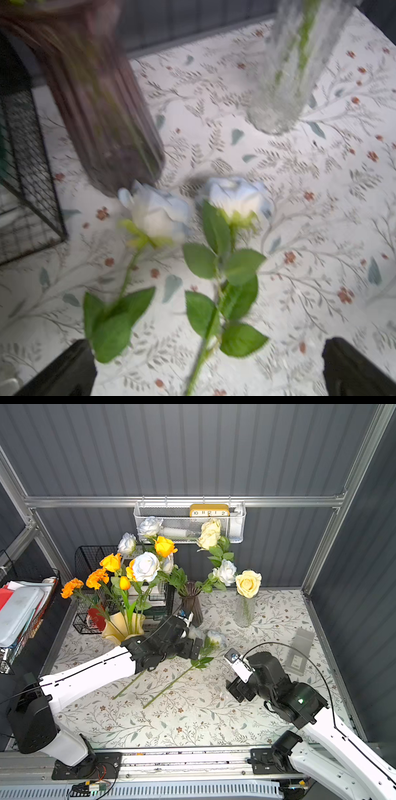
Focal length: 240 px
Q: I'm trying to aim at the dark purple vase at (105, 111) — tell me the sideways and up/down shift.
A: 87 mm to the left, 68 mm up
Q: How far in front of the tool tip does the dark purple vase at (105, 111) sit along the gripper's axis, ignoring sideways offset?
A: about 162 mm
